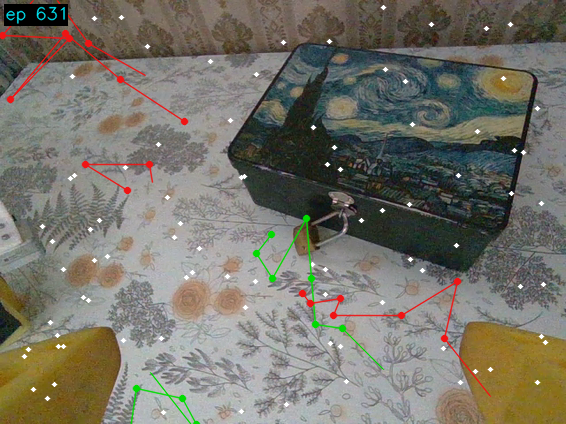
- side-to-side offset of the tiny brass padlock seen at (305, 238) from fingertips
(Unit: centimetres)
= right 2.0
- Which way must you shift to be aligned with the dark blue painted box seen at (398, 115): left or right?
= right
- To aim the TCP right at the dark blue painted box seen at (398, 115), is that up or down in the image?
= up
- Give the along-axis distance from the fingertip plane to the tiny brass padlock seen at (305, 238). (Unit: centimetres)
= 22.6
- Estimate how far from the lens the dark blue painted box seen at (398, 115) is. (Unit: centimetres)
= 31.4
